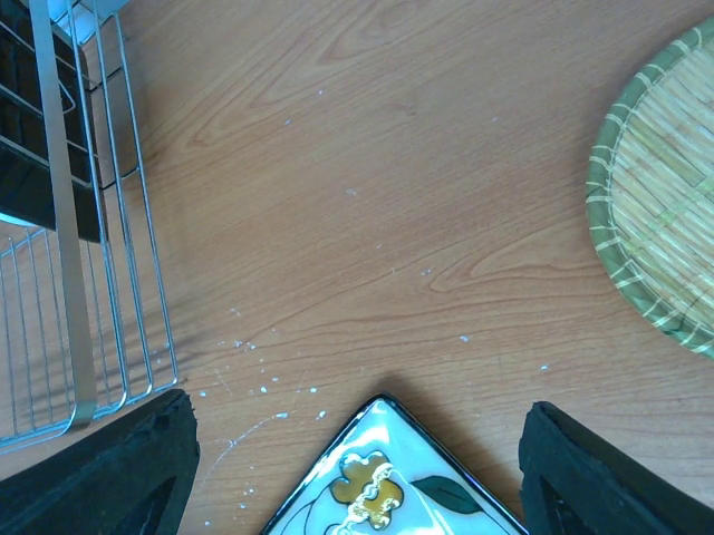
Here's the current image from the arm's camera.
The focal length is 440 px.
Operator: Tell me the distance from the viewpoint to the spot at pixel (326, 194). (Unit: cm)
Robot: ~32.4 cm
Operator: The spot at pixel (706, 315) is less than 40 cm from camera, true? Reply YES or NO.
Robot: YES
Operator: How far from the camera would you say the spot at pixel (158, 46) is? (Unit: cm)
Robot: ~42.5 cm
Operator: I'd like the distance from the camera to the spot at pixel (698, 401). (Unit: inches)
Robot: ~8.5 in
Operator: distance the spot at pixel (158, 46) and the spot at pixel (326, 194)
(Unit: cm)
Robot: ~25.8 cm
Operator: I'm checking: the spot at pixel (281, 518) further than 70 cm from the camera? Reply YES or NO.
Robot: NO
